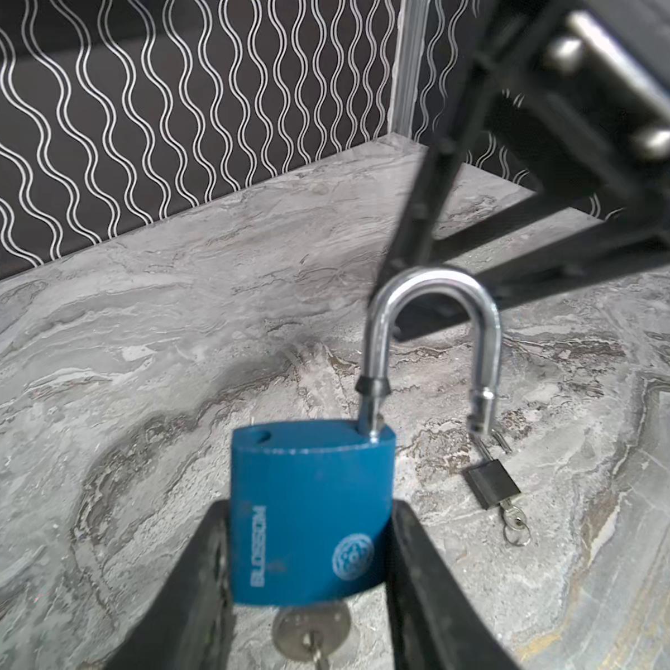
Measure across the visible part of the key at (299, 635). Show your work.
True size ≈ 1.8 cm
Edge pixels: (271, 635), (348, 635)
Size in pixels = 348 - 271 = 77 px
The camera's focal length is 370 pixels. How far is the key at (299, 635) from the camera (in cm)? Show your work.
Depth = focal length · true size / size in pixels = 370 · 1.8 / 77 = 8.6 cm
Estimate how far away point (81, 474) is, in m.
0.316
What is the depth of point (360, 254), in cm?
51.8
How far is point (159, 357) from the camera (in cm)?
40.1
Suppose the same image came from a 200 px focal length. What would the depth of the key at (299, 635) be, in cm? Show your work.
Depth = focal length · true size / size in pixels = 200 · 1.8 / 77 = 4.7 cm
